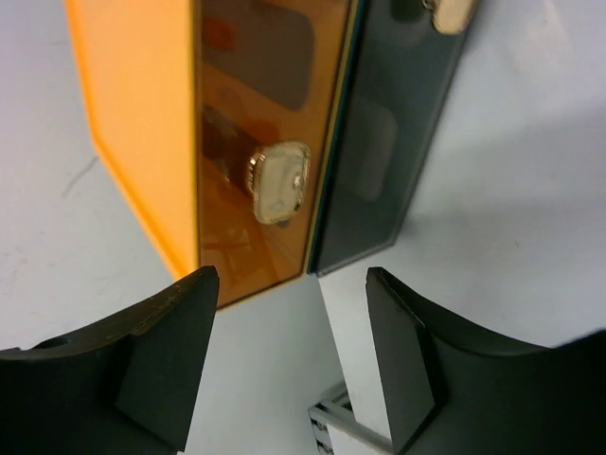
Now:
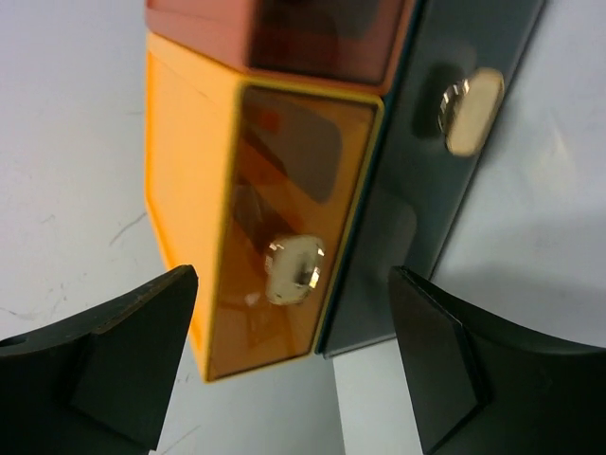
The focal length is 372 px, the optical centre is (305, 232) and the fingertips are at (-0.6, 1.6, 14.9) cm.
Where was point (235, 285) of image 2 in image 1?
[213, 224]
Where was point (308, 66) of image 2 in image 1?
out of view
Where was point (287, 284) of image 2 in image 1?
[274, 199]
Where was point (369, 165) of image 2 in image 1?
[348, 58]
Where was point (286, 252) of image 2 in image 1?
[269, 163]
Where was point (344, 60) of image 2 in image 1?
out of view
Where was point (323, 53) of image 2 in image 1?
out of view
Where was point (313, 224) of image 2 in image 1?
[292, 133]
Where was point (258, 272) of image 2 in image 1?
[235, 202]
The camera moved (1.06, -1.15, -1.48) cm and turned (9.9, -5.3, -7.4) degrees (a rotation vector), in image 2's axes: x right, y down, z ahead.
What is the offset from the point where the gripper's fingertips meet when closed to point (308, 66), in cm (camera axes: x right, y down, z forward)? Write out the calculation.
Match in image 1: out of view, so can't triangulate
Depth ≈ 14.5 cm
Right of the camera = (x - centre x) × depth / focal length = (308 - 305) × 14.5 / 372 = 0.1 cm
Down from the camera = (y - centre y) × depth / focal length = (66 - 232) × 14.5 / 372 = -6.5 cm
From the fingertips = (right, down, depth) - fingertips = (0.1, -6.5, 14.5) - (-0.6, 1.6, 14.9) = (0.7, -8.1, -0.4) cm
Is that point where the fingertips would close? no
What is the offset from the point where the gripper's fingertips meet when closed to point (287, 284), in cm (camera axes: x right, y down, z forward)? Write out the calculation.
Match in image 1: (274, 199)
Lens distortion: small
Corrected for the turn = (274, 199) rotated by (-9.9, 5.3, 7.4) degrees = (309, 262)
Shift in x = 309 - 287 = 22 px
Pixels from centre = 309 - 305 = 4 px
Depth = (focal length × move right - pixels from centre × move ahead) / shift = (372 × 1.06 - 4 × (-1.48)) / 22 = (394.32 - (-5.92)) / 22 = 400.24 / 22 = 18.2 cm
Right of the camera = (x - centre x) × depth / focal length = (287 - 305) × 18.2 / 372 = -0.9 cm
Down from the camera = (y - centre y) × depth / focal length = (284 - 232) × 18.2 / 372 = 2.5 cm
From the fingertips = (right, down, depth) - fingertips = (-0.9, 2.5, 18.2) - (-0.6, 1.6, 14.9) = (-0.3, 0.9, 3.3) cm
Is that point where the fingertips would close? no
